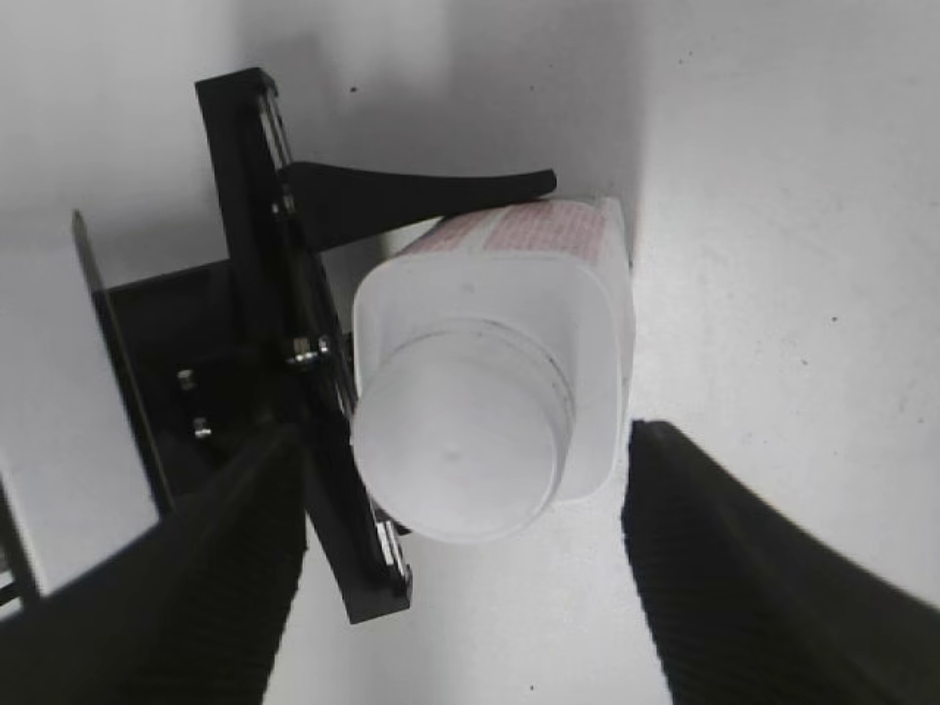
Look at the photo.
Q: Which way must you shift to be aligned with the squarish bottle shoulders located at (594, 316): left or right? Tell me briefly.
A: Hmm, right.
Q: How far do the fingertips need to slide left or right to match up with the cap located at (460, 431)? Tell me briefly.
A: Something like 0.1 cm to the left.
Q: What's the distance to the squarish bottle shoulders located at (594, 316) from the camera position? Tell me briefly.
A: Roughly 14.3 cm from the viewpoint.
